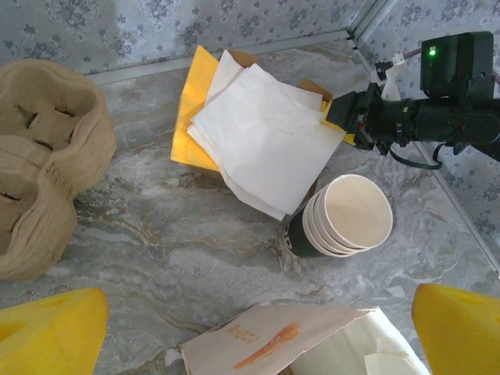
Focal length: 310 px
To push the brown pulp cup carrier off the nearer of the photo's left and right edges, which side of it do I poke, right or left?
right
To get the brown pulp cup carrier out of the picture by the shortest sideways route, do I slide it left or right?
left
